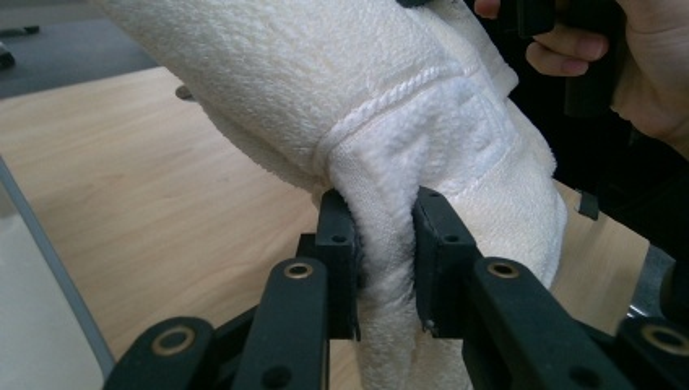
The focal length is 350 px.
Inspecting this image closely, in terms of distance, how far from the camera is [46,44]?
1.60 meters

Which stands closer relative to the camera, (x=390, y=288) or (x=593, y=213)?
(x=390, y=288)

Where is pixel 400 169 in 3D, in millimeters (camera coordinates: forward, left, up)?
(94, -15, 7)

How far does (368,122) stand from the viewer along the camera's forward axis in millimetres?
90

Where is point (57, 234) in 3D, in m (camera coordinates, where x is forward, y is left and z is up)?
(0.279, 0.229, -0.032)

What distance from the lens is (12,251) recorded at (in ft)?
0.84

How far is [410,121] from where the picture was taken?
0.10 metres

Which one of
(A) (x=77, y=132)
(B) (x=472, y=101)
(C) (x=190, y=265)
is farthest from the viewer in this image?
(A) (x=77, y=132)

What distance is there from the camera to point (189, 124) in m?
0.41

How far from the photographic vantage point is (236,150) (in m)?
0.39

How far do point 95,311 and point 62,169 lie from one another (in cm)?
16.5

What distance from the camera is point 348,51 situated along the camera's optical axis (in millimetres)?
88

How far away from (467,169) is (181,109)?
0.40m

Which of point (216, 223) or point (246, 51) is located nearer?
point (246, 51)

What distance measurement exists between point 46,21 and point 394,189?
1.52 meters

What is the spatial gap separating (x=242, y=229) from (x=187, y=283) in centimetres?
6.4

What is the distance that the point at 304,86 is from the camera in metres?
0.08

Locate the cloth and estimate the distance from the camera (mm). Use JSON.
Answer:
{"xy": [390, 163], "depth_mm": 92}
